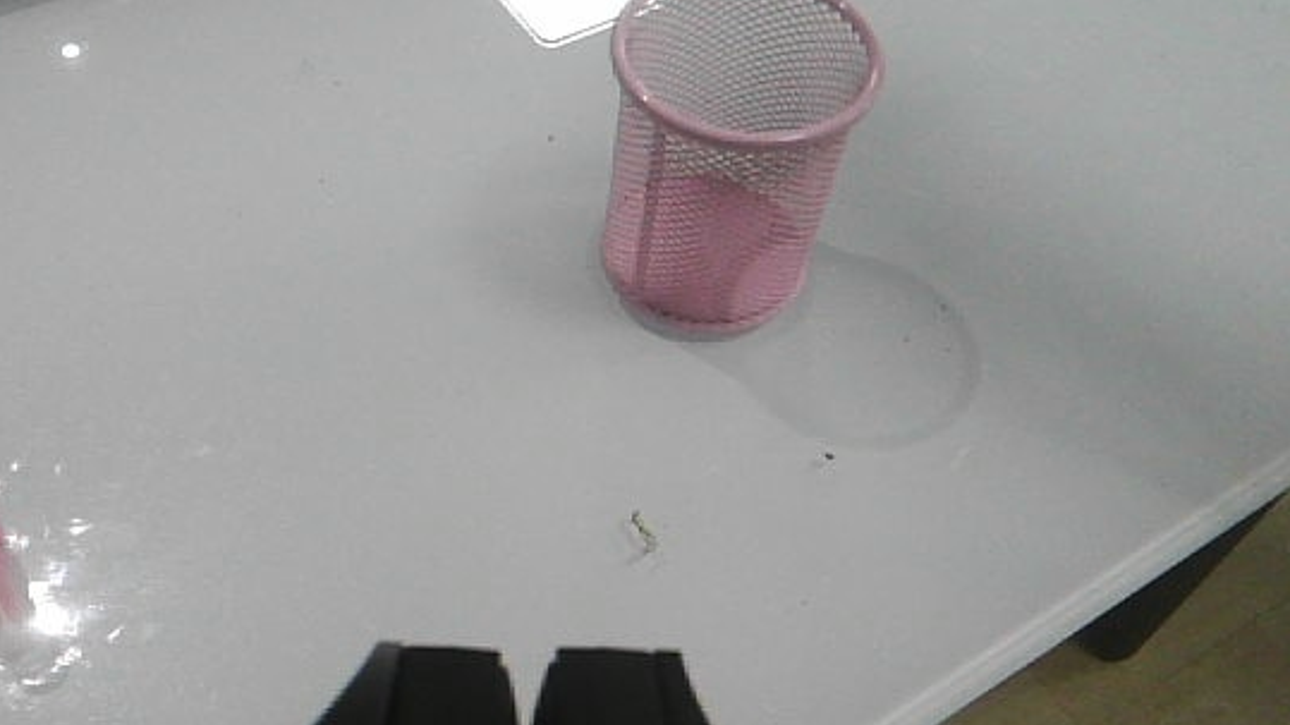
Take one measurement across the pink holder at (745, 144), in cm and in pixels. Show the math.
Real size ≈ 7.9 cm
Edges: (620, 105), (834, 187)
Size in pixels = √((834 − 620)² + (187 − 105)²) = 229 px
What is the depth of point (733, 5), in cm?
41.3
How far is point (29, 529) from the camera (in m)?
0.395
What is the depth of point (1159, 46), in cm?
54.5
